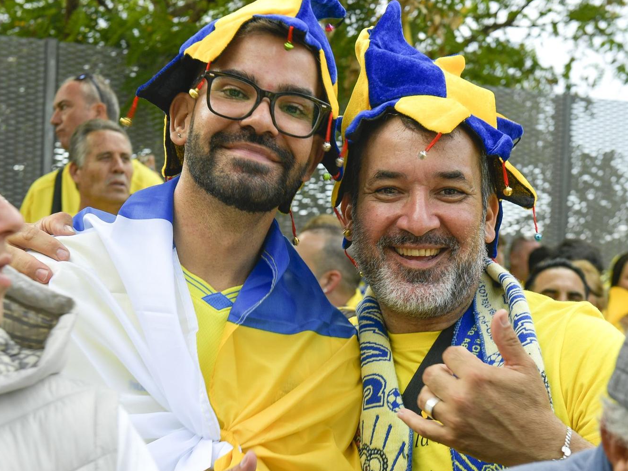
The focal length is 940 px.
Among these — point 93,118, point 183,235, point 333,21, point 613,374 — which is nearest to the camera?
point 613,374

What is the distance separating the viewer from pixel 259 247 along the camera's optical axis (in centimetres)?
301

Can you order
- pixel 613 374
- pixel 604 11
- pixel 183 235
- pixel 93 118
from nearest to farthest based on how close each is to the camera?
1. pixel 613 374
2. pixel 183 235
3. pixel 93 118
4. pixel 604 11

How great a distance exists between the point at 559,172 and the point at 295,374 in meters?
4.93

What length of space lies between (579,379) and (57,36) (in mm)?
5892

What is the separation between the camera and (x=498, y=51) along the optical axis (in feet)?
27.4

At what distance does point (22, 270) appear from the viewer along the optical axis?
2.55 metres

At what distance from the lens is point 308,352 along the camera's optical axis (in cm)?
284

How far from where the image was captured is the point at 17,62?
6.00 meters

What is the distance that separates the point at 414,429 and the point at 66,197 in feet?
11.4

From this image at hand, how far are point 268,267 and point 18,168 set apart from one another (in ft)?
11.4

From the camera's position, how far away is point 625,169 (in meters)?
7.42

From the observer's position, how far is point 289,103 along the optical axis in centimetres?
290

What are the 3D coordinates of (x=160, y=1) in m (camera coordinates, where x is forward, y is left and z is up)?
(7.31, 1.19, 1.81)

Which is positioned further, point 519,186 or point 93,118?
point 93,118

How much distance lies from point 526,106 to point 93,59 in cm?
319

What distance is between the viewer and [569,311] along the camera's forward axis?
2889 mm

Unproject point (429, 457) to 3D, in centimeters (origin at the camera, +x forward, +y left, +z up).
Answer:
(272, -34, -64)

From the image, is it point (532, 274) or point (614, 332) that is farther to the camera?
point (532, 274)

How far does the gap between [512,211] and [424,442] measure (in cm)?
463

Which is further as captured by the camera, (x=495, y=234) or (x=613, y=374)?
(x=495, y=234)

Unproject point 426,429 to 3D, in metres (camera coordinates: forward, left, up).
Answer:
(2.32, -0.28, -0.48)

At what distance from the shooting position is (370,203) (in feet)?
9.86
